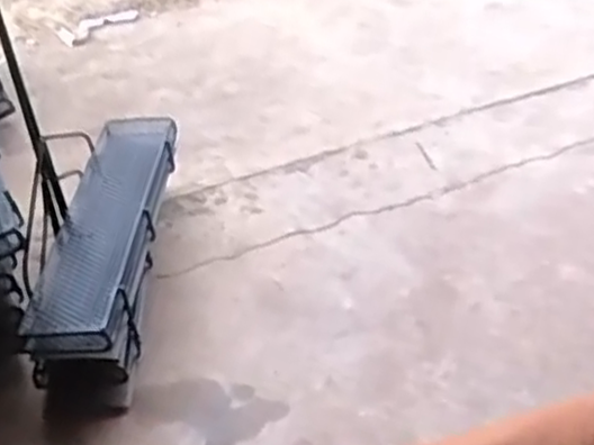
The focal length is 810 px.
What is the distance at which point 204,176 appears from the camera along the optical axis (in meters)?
1.873

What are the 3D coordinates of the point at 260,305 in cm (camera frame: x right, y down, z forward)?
(-6.8, 15.4, 151.1)

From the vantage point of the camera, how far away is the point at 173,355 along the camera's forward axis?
1.398 m

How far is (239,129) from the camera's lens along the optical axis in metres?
2.016

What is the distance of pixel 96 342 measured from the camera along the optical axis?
1.212 meters

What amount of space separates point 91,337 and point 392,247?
629mm

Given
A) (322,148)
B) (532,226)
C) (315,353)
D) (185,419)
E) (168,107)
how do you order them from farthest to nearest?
(168,107), (322,148), (532,226), (315,353), (185,419)

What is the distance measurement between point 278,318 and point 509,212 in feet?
1.684

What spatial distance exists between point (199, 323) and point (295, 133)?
0.665 meters

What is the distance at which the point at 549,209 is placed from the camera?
1623mm

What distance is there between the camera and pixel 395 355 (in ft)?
4.310

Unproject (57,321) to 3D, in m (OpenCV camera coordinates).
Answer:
(-0.365, 0.152, 1.225)

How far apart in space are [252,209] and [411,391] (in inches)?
23.08

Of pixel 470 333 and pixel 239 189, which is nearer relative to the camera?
pixel 470 333

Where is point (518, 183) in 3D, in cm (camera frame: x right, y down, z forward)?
(45.2, -7.9, 168.4)

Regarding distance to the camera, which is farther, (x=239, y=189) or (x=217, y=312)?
(x=239, y=189)

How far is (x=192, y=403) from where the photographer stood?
1.292 meters

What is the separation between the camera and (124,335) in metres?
1.282

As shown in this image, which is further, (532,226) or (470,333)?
(532,226)

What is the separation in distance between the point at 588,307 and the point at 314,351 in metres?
0.490

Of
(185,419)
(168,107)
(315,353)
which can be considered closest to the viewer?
(185,419)

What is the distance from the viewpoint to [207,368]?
139.6 cm

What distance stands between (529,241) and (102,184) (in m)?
0.851
